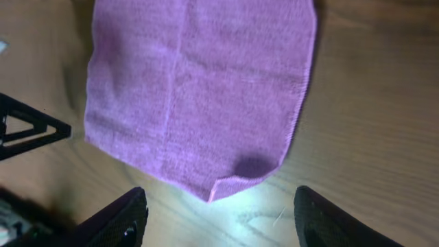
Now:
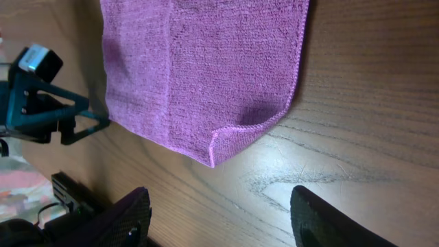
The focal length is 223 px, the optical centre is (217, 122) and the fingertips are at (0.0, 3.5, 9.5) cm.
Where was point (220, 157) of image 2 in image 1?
[219, 197]
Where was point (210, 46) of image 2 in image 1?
[214, 99]
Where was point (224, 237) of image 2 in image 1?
out of view
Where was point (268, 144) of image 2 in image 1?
[257, 187]
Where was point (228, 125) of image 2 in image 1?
[234, 177]
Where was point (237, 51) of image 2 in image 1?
[240, 110]
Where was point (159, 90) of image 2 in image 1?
[154, 125]
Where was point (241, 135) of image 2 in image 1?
[243, 185]
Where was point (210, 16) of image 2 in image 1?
[218, 75]
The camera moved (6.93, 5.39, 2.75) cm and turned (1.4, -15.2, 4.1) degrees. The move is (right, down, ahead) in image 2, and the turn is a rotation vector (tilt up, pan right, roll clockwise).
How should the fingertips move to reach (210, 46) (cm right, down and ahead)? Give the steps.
Same point in image 1: (214, 99)
Lens distortion: small
Corrected for the turn = (214, 99) rotated by (-1.4, 15.2, -4.1) degrees = (273, 102)
Disparity in x = 273 - 210 = 63 px
Pixels from centre = 273 - 217 = 56 px
Depth = (focal length * move right - pixels from centre * move ahead) / disparity = (223 * 6.93 - 56 * 2.75) / 63 = (1545.39 - 154) / 63 = 1391.39 / 63 = 22.1 cm
Right of the camera = (x - centre x) * depth / focal length = (210 - 217) * 22.1 / 223 = -0.7 cm
Down from the camera = (y - centre y) * depth / focal length = (46 - 122) * 22.1 / 223 = -7.5 cm
Offset = (right, down, depth) - fingertips = (-0.7, -7.5, 22.1) - (0.0, 3.5, 9.5) = (-0.7, -11.0, 12.6) cm
Between the fingers? no
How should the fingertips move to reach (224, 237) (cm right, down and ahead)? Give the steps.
Same point in image 1: out of view, so can't triangulate
Depth by eye ~ 25.3 cm
Right of the camera = (x - centre x) * depth / focal length = (224 - 217) * 25.3 / 223 = 0.8 cm
Down from the camera = (y - centre y) * depth / focal length = (237 - 122) * 25.3 / 223 = 13.0 cm
Offset = (right, down, depth) - fingertips = (0.8, 13.0, 25.3) - (0.0, 3.5, 9.5) = (0.8, 9.5, 15.8) cm
Between the fingers? no
